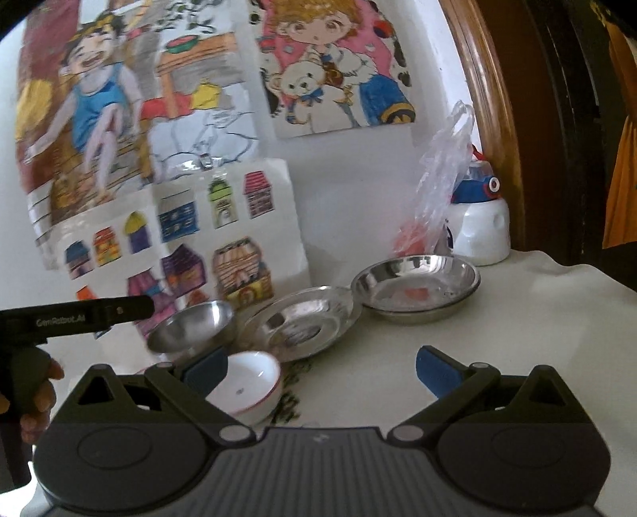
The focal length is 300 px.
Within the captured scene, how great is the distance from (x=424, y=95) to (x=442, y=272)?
340mm

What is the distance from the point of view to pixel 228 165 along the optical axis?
37.6cm

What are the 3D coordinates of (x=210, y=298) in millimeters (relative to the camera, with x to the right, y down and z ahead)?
(-165, 33, 415)

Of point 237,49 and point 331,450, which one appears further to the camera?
point 237,49

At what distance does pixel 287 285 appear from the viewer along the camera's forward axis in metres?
0.449

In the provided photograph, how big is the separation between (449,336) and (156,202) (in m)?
0.405

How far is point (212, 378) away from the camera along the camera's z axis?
0.348ft

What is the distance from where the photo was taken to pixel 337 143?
42.4 cm

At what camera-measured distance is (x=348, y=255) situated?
479 millimetres

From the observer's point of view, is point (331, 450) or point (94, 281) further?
point (94, 281)

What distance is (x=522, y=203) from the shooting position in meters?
0.416

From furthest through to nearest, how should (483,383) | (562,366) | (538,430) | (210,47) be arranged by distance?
1. (210,47)
2. (562,366)
3. (483,383)
4. (538,430)

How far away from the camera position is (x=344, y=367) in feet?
0.971

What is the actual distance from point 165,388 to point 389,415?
200mm

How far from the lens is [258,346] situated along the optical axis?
0.352 m

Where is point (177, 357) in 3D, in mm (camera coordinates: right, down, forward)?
(-156, 87, 283)

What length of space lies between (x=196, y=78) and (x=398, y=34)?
1.216 feet

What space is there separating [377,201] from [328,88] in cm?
20.5

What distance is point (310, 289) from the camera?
1.398 ft

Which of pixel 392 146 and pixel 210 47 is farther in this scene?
pixel 392 146

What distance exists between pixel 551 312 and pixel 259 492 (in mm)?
359

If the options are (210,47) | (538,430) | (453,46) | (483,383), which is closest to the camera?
(538,430)

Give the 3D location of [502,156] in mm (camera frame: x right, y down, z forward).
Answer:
(309, -207, 408)
